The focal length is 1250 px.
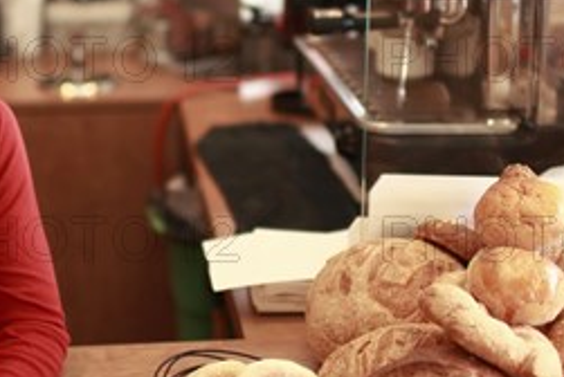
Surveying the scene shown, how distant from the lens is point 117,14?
9.89ft

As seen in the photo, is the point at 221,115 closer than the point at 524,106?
No

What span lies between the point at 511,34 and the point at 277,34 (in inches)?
50.1

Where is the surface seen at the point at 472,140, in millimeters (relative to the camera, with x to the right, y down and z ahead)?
(250, -65, 1686)

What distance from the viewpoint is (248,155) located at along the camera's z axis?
7.63 ft

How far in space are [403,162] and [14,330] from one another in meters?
0.60

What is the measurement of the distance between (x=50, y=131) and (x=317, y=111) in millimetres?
655

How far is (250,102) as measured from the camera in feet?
9.06

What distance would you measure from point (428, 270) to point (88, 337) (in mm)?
1791

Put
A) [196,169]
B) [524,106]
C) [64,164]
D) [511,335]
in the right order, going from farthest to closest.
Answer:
1. [64,164]
2. [196,169]
3. [524,106]
4. [511,335]

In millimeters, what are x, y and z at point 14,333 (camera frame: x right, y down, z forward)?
(-286, 156, 1332)

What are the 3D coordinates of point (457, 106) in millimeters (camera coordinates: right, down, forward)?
(238, -113, 1743)

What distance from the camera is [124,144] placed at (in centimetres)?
278

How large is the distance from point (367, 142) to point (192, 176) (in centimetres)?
95

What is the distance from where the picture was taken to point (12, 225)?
142 centimetres

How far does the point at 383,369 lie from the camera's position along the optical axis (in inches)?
40.3

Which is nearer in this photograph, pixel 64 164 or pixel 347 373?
pixel 347 373

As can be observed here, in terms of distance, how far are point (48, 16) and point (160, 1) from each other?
0.94 ft

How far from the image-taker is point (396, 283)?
4.05ft

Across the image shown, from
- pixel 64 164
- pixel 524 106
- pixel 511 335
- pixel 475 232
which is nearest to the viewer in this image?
pixel 511 335

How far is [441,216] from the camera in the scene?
1.46 metres

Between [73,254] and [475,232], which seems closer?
[475,232]

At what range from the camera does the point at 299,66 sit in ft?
8.78
